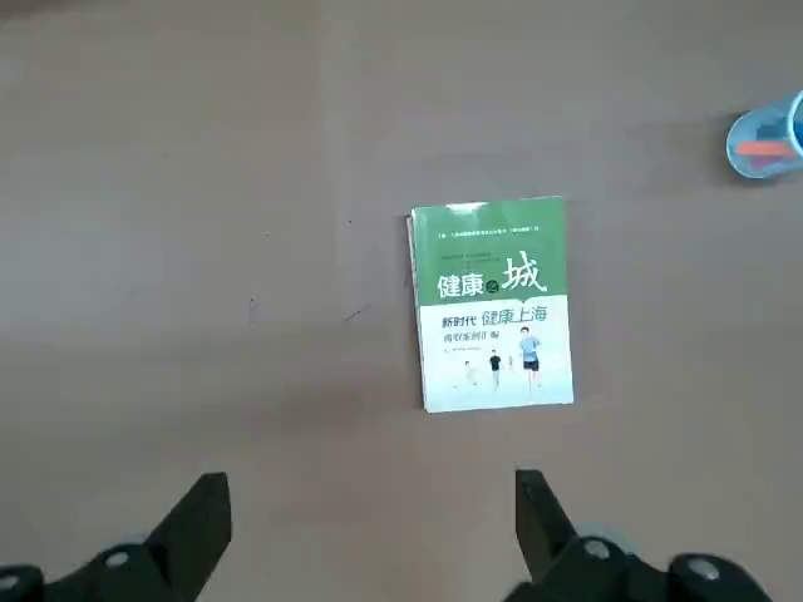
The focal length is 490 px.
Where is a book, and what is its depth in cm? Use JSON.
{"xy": [486, 260], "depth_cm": 55.7}
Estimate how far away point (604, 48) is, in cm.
58.0
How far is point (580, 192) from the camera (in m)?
0.59
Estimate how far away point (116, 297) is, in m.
0.60
